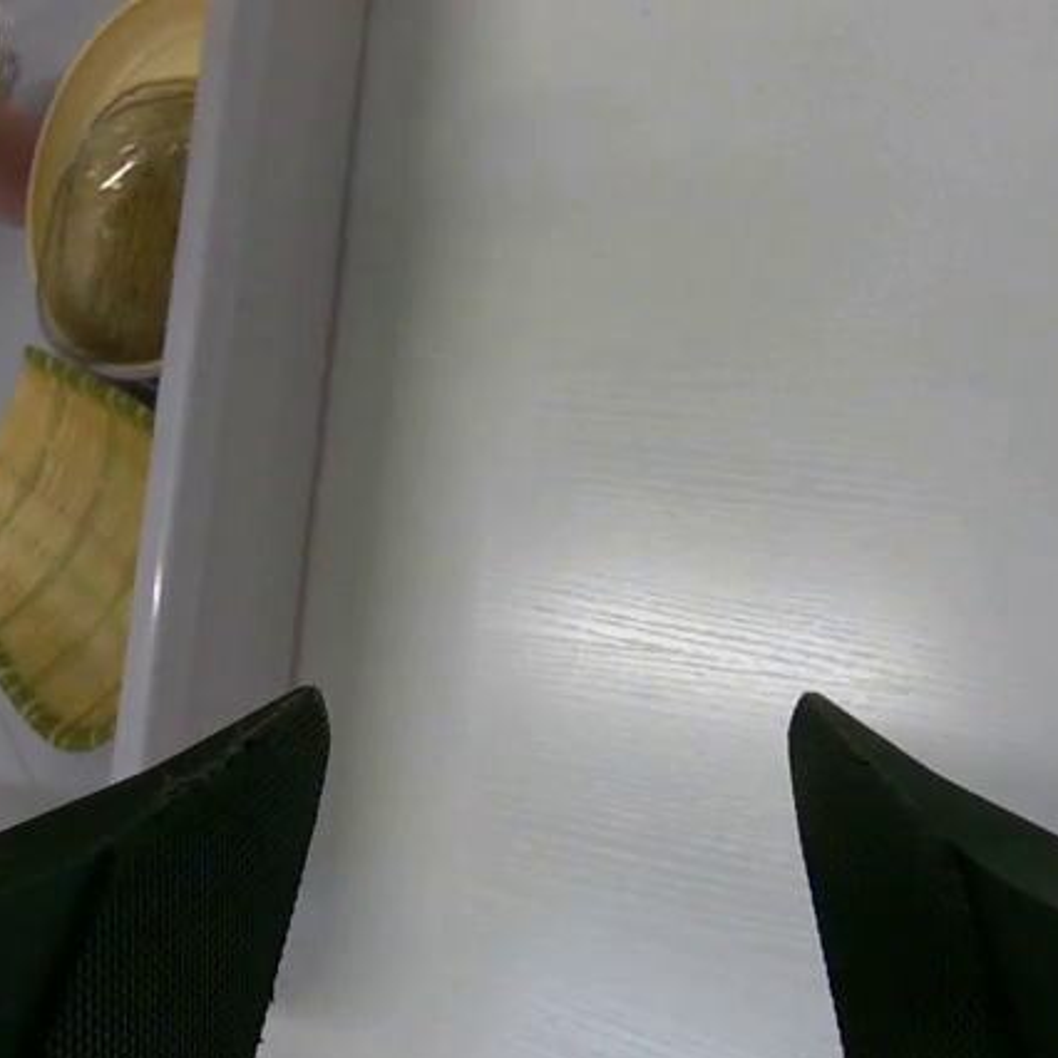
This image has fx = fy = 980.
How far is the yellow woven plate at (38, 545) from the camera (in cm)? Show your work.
Physical size ≈ 18.4 cm
Edges: (16, 710), (57, 362)
Size in pixels = √((57 − 16)² + (710 − 362)²) = 350 px
Depth = focal length × physical size ÷ size in pixels = 980 × 18.4 ÷ 350 = 51.5 cm
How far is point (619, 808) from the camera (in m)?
0.384
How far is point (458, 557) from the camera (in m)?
0.429
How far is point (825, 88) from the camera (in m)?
0.380
